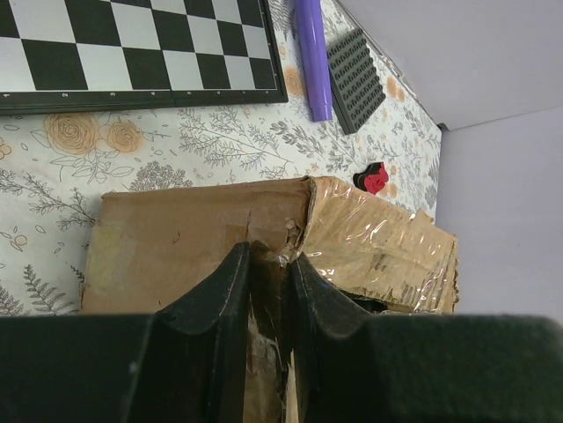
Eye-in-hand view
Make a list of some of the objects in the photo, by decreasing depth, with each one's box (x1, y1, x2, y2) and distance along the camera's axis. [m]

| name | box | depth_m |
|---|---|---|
| red and black object | [353, 162, 389, 195] | 0.557 |
| purple tube | [296, 0, 333, 122] | 0.446 |
| black and white checkerboard | [0, 0, 287, 114] | 0.249 |

